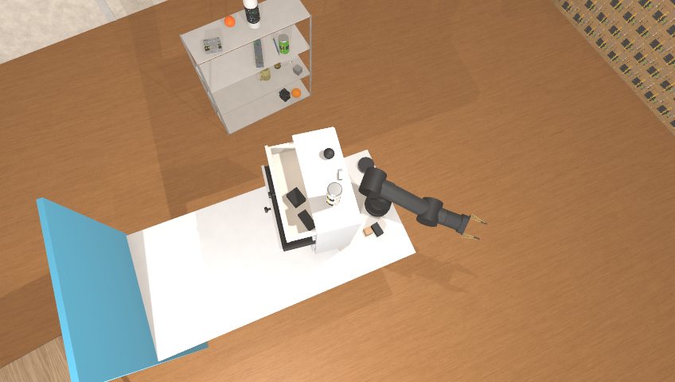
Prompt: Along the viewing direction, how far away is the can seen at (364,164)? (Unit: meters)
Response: 1.95

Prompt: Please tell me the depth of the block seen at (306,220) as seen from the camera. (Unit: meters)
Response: 1.45

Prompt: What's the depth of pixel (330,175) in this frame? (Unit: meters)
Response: 1.45

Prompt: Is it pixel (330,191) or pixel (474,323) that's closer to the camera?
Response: pixel (330,191)

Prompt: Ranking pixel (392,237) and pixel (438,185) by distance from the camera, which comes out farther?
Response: pixel (438,185)

